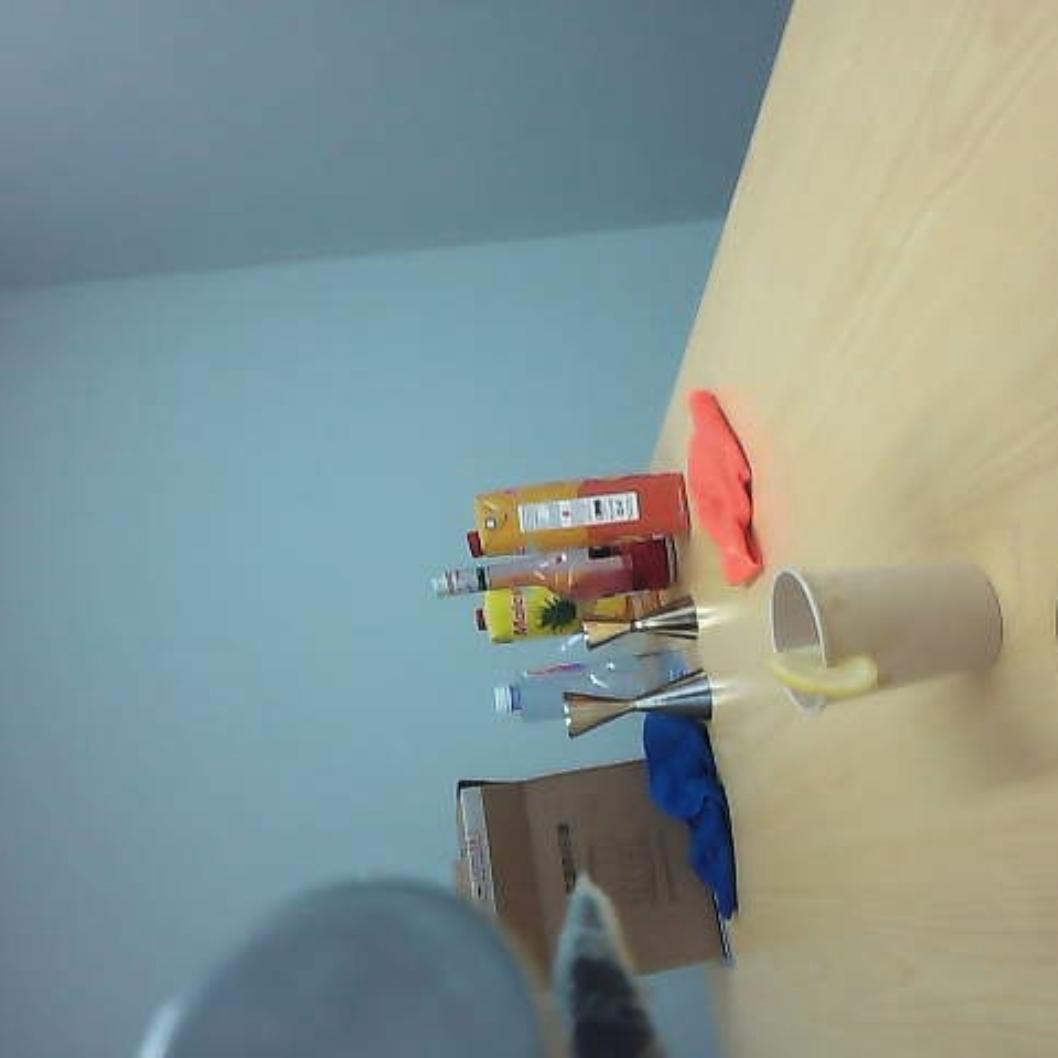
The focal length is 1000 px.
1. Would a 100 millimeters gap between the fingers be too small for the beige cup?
no
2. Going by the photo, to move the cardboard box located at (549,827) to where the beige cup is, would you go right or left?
right
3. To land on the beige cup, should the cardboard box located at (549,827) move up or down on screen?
up
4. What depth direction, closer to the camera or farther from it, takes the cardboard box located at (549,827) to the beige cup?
closer
